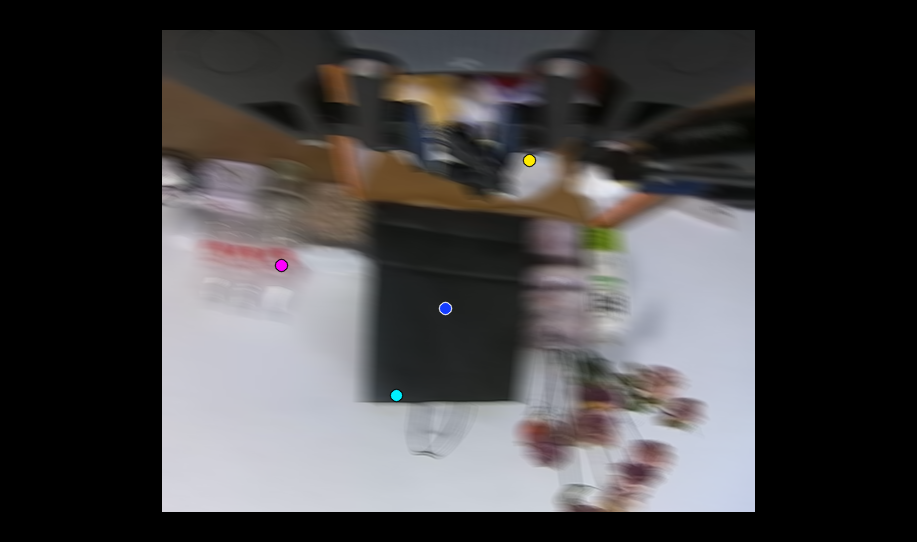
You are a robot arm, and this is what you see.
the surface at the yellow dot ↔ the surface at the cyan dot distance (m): 0.358
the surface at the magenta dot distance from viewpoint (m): 0.484
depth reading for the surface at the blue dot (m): 0.502
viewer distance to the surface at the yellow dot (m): 0.275
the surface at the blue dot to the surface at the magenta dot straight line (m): 0.270
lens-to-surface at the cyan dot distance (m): 0.451
